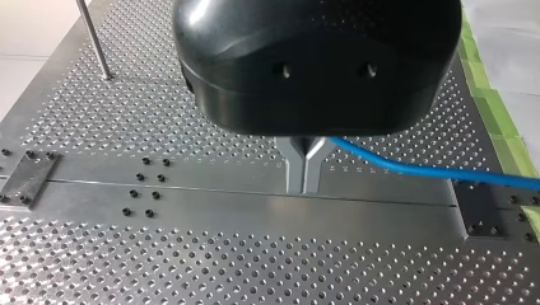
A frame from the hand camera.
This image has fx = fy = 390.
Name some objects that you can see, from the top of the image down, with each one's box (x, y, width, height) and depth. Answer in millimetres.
- metal rod: [76, 0, 36, 80]; 693 mm
- green tape: [458, 11, 82, 230]; 596 mm
- metal bracket plate: [0, 150, 60, 58]; 539 mm

